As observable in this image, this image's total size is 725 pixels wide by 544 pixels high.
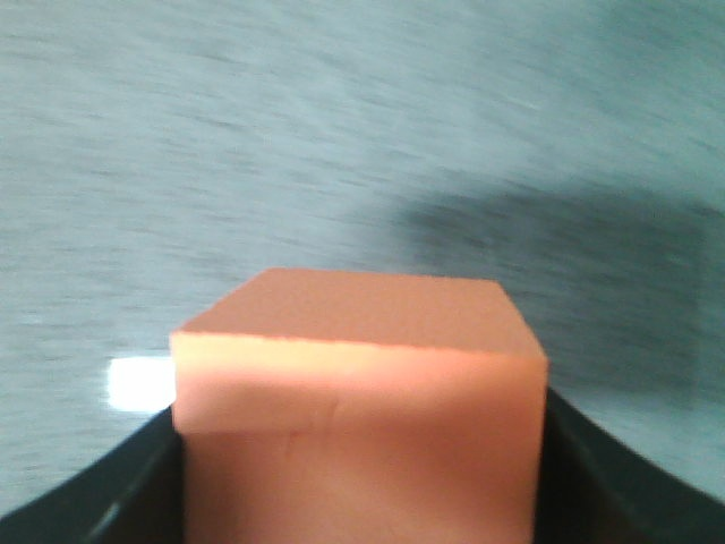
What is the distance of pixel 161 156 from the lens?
0.725ft

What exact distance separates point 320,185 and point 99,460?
0.476 feet

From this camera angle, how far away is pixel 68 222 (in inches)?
8.94

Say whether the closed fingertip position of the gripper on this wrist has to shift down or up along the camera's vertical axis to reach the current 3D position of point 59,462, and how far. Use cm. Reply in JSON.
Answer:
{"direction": "down", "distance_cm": 5.1}

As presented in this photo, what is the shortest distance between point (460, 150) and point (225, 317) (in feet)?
0.441

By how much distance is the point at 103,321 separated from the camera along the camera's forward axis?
22.5 cm

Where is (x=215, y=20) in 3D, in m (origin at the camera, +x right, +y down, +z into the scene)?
(-0.055, -0.092, 0.217)

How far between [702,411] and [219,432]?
0.174 meters

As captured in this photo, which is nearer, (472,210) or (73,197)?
(472,210)

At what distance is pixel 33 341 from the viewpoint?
23.0 cm

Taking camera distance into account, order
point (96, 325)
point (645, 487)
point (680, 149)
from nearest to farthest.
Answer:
point (645, 487) < point (680, 149) < point (96, 325)

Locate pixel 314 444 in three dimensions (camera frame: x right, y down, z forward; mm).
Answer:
(-7, 27, 83)

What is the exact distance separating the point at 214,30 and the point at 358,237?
0.322 ft

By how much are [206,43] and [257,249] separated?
0.270 ft

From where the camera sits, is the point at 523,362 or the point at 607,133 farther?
the point at 607,133

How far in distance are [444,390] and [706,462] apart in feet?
0.521

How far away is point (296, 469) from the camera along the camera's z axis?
8.4cm

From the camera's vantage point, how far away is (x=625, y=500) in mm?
67

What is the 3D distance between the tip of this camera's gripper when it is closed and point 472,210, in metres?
0.106

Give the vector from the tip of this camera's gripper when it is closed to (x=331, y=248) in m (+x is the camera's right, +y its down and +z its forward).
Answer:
(-0.013, -0.036, 0.094)

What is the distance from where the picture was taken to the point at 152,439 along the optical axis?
0.276 ft

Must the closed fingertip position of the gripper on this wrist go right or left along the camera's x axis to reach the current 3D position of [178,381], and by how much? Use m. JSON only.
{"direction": "left", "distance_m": 0.030}

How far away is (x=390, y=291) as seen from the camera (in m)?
0.114

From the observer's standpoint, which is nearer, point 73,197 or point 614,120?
point 614,120

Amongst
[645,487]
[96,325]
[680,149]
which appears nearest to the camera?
[645,487]

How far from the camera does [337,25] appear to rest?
0.688 ft

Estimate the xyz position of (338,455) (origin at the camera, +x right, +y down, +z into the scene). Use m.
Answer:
(-0.003, 0.029, 0.082)
